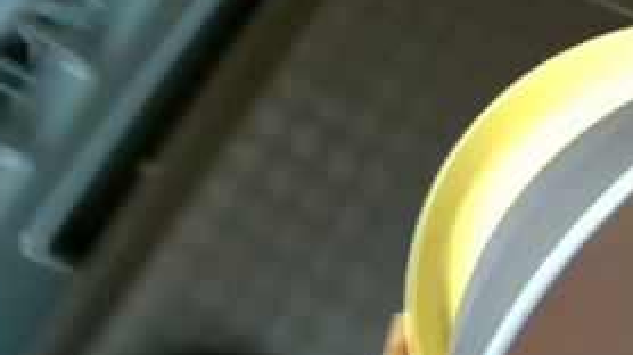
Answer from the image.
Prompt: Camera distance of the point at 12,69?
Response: 26.2 centimetres

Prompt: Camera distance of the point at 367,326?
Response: 27.1 centimetres

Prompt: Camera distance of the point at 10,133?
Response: 27.3 centimetres

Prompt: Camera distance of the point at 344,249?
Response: 28.2 centimetres

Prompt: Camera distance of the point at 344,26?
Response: 30.9 centimetres

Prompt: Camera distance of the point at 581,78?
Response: 24.8 centimetres

